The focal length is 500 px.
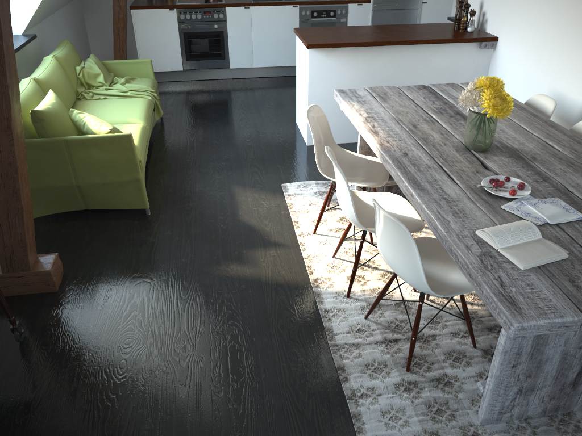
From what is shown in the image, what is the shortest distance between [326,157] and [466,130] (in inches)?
39.8

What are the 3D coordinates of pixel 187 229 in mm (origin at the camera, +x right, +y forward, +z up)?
(-702, 3414, -79)

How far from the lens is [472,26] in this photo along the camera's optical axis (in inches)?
177

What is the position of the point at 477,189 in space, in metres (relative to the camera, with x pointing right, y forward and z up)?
(0.82, 2.22, 0.13)

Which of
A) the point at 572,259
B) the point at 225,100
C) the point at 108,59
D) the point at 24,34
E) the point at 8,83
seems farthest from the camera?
the point at 108,59

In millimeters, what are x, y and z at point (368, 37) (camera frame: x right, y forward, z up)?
(668, 4342, 1555)

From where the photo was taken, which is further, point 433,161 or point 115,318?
point 115,318

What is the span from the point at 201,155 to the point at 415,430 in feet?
10.1

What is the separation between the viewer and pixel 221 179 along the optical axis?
405cm

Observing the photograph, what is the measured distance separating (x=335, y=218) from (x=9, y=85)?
2.10 metres

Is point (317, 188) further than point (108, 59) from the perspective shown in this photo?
No

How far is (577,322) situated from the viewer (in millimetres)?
1528

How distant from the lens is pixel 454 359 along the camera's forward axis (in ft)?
7.87

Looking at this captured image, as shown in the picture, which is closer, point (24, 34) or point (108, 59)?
point (24, 34)

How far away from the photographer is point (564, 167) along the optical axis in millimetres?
2418

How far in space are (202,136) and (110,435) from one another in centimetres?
325

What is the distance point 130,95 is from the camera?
449cm

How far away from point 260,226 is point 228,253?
374 mm

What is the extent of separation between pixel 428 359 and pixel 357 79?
275 cm

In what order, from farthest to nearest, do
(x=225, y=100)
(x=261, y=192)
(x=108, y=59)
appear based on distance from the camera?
(x=108, y=59) → (x=225, y=100) → (x=261, y=192)

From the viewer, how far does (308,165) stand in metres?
4.28

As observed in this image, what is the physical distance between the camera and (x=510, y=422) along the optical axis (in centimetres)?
210

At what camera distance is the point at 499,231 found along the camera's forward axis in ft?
6.08
